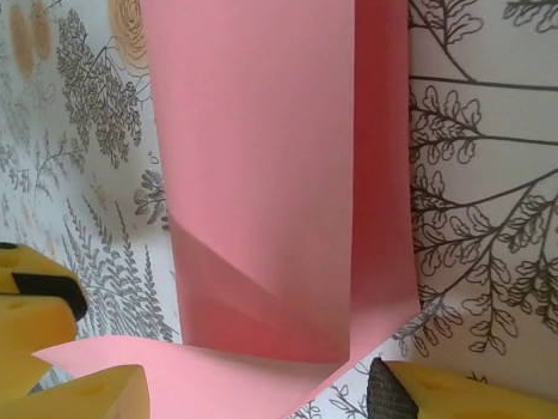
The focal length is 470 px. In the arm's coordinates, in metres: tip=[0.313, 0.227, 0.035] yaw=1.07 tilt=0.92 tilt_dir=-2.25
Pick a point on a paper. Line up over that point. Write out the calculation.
Paper: at (274, 20)
Spot straight below the gripper: (297, 365)
Offset right in the image: about -0.010 m
Offset up in the image: about 0.070 m
Image right, in the arm's axes = (cos(yaw), sin(yaw)) = (cos(1.07), sin(1.07)) = (0.480, 0.877)
Image up, in the arm's axes = (-sin(yaw), cos(yaw)) = (-0.877, 0.480)
Move = offset right * image right + offset up * image up = -0.010 * (0.480, 0.877) + 0.070 * (-0.877, 0.480) = (-0.066, 0.025) m
New position = tip + move = (0.313, 0.227) + (-0.066, 0.025) = (0.247, 0.252) m
Length of the move = sqrt((-0.066)^2 + 0.025^2) = 0.071 m
Lined up before the move (within 0.02 m)? 0.071 >= 0.02, so no
